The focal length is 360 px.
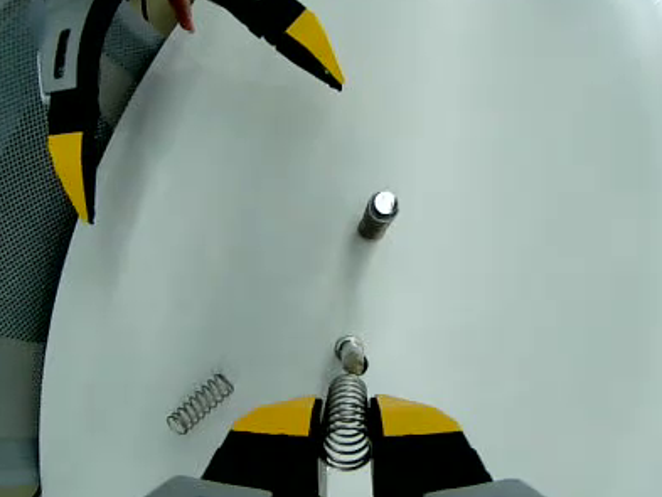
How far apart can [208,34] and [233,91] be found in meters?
0.073

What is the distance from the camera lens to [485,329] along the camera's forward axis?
216 mm

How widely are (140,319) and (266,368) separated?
9.3 centimetres

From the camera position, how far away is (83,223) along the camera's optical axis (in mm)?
224

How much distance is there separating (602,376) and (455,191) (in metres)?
0.194

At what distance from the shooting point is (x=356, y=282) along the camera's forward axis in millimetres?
220

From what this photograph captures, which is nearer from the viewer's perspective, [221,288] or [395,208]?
[395,208]

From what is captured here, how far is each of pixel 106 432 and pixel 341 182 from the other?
0.252m

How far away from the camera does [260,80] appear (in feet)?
0.798

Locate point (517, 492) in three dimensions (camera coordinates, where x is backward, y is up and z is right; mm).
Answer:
(-50, -48, 35)

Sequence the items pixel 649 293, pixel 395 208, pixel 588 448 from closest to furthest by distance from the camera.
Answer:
pixel 395 208, pixel 588 448, pixel 649 293

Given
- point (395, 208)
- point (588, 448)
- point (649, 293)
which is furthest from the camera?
point (649, 293)

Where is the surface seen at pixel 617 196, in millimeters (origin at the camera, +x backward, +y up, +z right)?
(-233, 42, 248)

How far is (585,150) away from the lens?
239mm

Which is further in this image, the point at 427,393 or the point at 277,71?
the point at 277,71

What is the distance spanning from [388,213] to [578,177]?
0.190 metres

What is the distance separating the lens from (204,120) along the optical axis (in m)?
0.237

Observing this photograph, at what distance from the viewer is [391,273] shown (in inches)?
8.71

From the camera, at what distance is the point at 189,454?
200 mm

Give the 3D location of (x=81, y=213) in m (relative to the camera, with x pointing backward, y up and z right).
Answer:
(-0.148, 0.016, -0.127)

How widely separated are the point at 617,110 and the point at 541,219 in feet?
0.570

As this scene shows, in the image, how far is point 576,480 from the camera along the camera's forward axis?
19.3cm
